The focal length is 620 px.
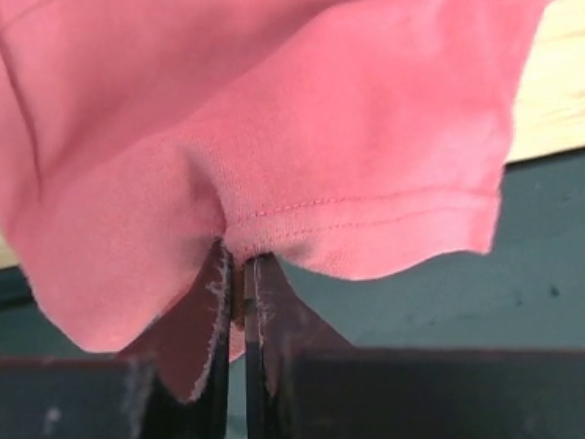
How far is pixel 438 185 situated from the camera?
0.183m

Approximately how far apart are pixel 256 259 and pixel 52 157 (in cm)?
10.3

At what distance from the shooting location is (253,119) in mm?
167

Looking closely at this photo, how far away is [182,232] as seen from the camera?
16.8 cm

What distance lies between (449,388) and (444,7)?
0.188 metres

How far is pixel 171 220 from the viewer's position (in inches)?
6.62

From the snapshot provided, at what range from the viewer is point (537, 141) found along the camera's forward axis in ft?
0.792

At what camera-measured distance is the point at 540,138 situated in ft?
0.791

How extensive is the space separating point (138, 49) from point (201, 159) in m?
0.062

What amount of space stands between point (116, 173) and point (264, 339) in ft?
0.319

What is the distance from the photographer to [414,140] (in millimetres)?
180

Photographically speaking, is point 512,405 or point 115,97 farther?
point 115,97

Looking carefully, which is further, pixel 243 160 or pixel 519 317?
pixel 519 317

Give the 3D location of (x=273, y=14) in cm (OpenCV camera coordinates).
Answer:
(-0.6, -6.7, 19.8)

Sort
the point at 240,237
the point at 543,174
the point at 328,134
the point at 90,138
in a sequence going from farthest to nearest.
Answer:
the point at 543,174 → the point at 90,138 → the point at 328,134 → the point at 240,237

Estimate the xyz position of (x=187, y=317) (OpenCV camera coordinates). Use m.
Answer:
(-0.017, 0.016, 0.099)

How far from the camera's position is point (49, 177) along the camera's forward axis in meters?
0.201

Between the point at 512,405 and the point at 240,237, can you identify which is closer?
the point at 512,405

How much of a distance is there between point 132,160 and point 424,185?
0.083m

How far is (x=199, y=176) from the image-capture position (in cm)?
16.2

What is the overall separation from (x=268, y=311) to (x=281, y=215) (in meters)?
0.054

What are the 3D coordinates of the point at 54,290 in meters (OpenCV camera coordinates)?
(-0.075, 0.022, 0.191)

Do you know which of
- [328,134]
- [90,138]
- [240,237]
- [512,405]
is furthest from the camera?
[90,138]
